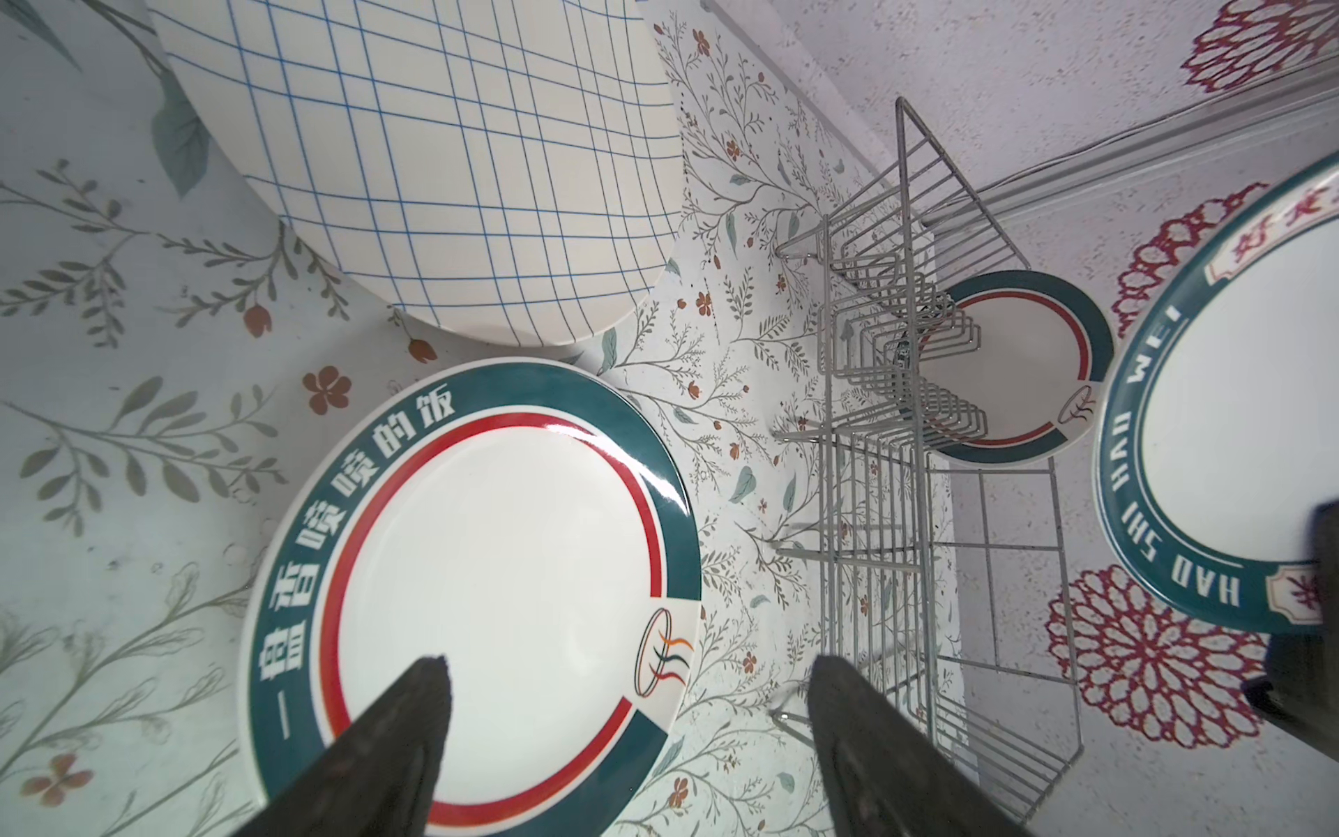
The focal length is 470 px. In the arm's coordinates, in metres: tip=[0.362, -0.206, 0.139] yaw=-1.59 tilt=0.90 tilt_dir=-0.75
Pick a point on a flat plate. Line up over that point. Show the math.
Flat plate: pixel (478, 579)
Where the gripper would land: (437, 586)
Error right in the image ≈ 0.017 m
Error up in the image ≈ 0.001 m
Image right, in the arm's axes = (cos(yaw), sin(yaw)) = (cos(-1.59), sin(-1.59)) = (-0.019, -1.000)
Image up, in the arm's axes = (-sin(yaw), cos(yaw)) = (1.000, -0.019)
Move = error right × image right + error up × image up = 0.017 × (-0.019, -1.000) + 0.001 × (1.000, -0.019) = (0.001, -0.017) m
Goal = tip + move = (0.362, -0.206) + (0.001, -0.017) = (0.363, -0.223) m
Distance to move = √(0.001² + (-0.017)²) = 0.017 m
Lined up to begin with (within 0.02 m)? 0.017 < 0.02, so yes
